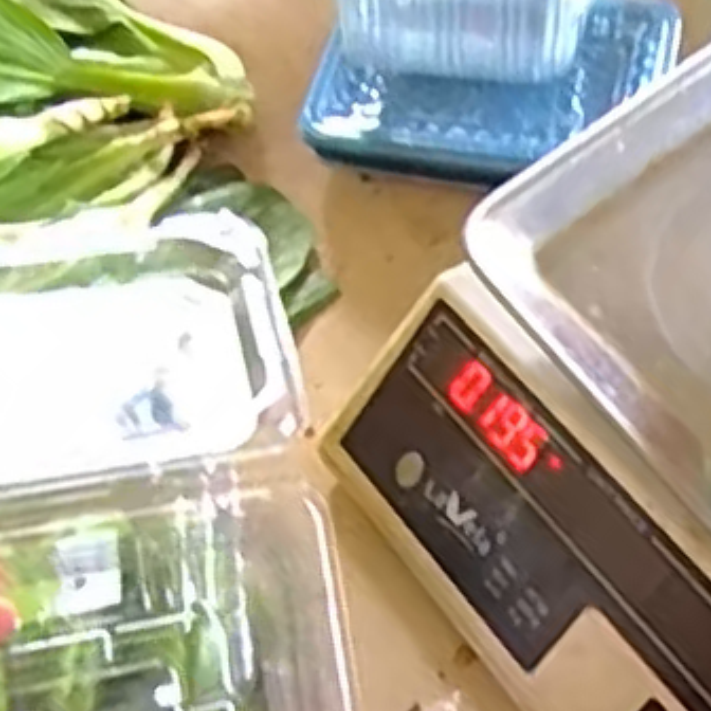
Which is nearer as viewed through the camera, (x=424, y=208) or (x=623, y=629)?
(x=623, y=629)

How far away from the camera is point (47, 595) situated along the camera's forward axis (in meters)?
0.430

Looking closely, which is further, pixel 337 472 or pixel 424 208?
pixel 424 208

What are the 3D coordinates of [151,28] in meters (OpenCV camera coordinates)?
(-0.116, -0.186, 0.696)

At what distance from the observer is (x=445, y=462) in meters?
0.532

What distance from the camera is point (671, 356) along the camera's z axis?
483 millimetres

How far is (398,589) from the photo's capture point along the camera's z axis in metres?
0.559

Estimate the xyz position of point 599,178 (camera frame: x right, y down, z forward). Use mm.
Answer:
(106, -76, 519)

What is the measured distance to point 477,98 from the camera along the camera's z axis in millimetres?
655

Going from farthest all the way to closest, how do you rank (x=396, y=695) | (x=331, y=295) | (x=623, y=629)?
(x=331, y=295)
(x=396, y=695)
(x=623, y=629)

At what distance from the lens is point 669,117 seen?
20.98 inches

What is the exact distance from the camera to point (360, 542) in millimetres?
572

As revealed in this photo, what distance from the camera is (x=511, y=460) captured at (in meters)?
0.513

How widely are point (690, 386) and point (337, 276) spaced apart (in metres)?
0.220

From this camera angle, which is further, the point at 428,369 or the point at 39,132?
the point at 39,132

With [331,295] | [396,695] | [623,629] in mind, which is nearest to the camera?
[623,629]

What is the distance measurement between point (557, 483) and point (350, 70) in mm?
281

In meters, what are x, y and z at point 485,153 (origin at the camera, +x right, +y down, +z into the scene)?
(0.070, -0.109, 0.652)

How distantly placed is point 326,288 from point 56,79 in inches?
7.20

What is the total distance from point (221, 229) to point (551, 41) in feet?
0.904

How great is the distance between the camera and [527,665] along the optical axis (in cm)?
50.2

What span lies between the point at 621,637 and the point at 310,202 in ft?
0.991
